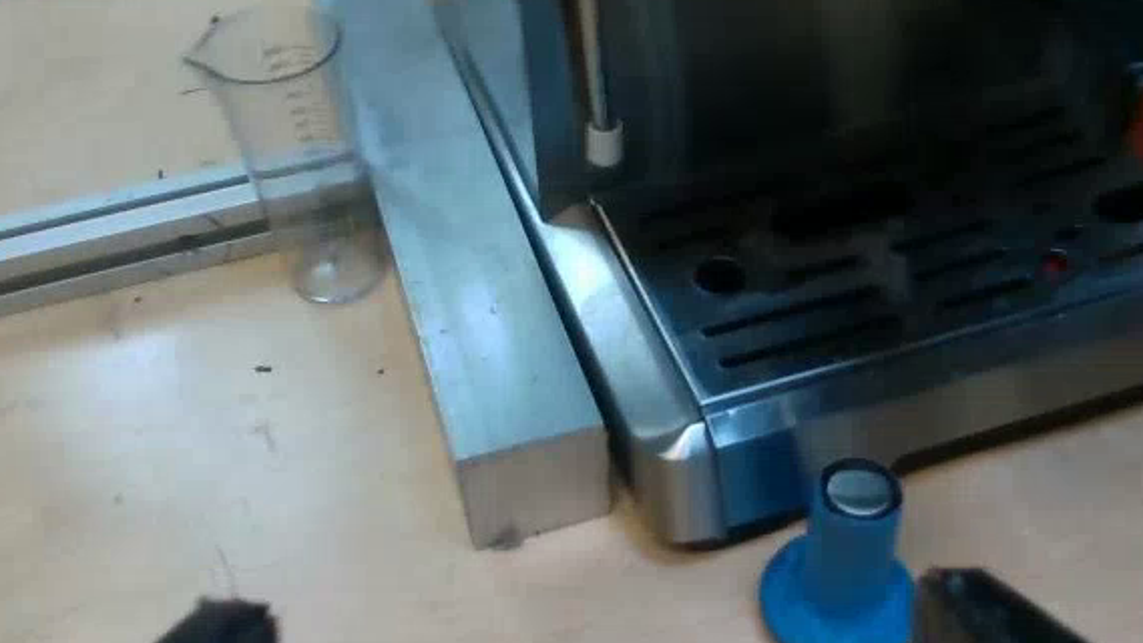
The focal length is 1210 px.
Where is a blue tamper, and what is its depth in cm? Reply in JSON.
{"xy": [838, 579], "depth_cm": 36.8}
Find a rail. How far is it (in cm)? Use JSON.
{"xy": [73, 238], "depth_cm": 51.8}
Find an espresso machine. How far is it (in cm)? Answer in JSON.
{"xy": [772, 13], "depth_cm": 43.3}
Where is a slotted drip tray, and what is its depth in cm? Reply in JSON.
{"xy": [874, 304], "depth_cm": 41.9}
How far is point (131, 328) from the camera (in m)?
0.52
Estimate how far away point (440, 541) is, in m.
0.43
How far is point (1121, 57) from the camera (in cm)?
26.8
